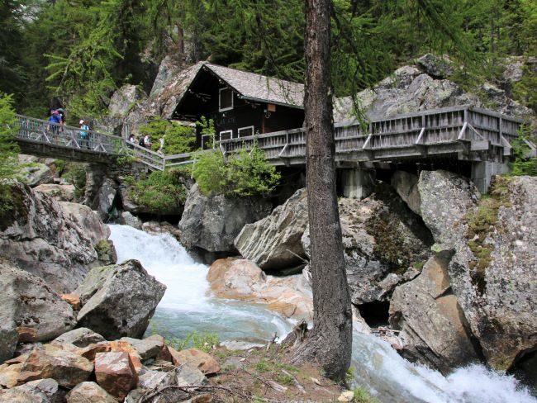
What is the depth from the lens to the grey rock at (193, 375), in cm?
513.7
